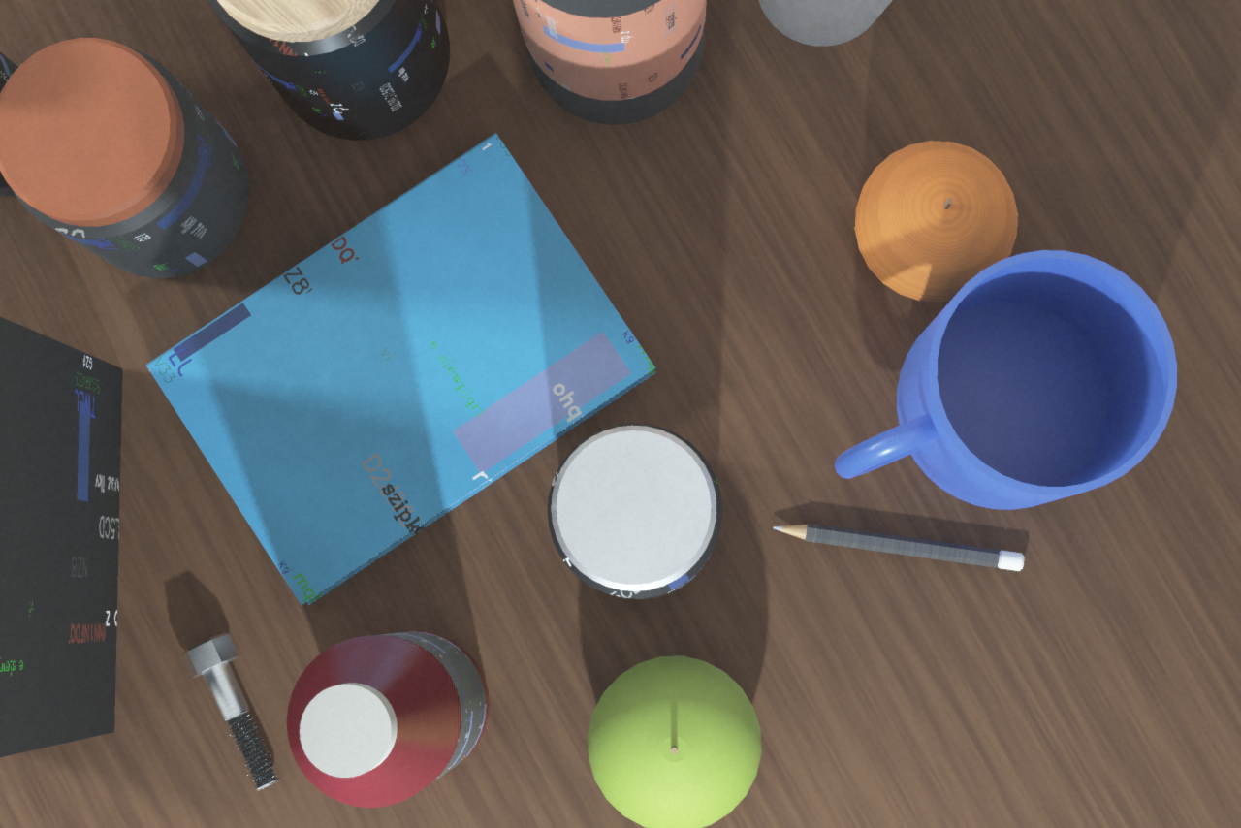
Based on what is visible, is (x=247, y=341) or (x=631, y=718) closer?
(x=631, y=718)

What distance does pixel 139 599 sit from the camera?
80.8 centimetres

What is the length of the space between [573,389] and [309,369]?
109 millimetres

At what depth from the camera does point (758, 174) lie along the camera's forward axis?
81.8cm

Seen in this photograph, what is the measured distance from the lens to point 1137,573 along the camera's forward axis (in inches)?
31.37

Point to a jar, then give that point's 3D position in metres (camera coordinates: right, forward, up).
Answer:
(121, 158), at (-0.183, 0.709, 0.094)

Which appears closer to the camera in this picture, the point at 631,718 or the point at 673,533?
the point at 673,533

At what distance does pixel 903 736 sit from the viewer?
2.602 ft

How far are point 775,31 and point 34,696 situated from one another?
0.404m

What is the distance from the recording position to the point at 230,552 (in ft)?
2.654

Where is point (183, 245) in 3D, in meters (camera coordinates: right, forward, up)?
(-0.175, 0.775, 0.067)

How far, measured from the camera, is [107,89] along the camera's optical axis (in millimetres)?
711

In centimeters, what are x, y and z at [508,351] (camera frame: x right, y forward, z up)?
(-4.6, 79.7, 2.6)

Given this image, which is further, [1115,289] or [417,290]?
[417,290]

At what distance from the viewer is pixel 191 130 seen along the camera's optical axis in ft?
2.388

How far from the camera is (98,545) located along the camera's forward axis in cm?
78.2

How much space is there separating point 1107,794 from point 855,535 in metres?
0.147

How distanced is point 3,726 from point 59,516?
9.4cm
